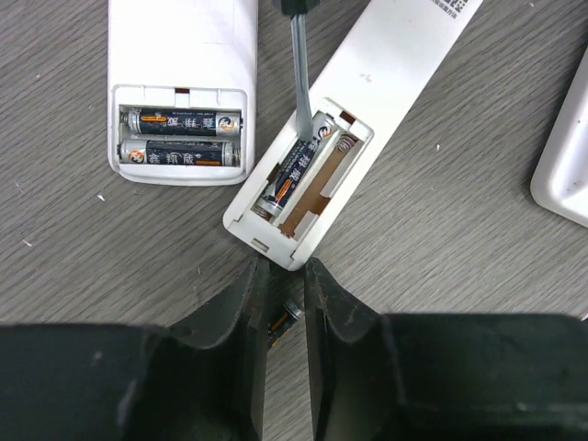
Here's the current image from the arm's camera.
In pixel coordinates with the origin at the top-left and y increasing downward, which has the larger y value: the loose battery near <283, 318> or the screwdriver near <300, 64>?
the loose battery
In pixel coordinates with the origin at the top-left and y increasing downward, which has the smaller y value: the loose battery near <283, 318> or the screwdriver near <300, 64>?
the screwdriver
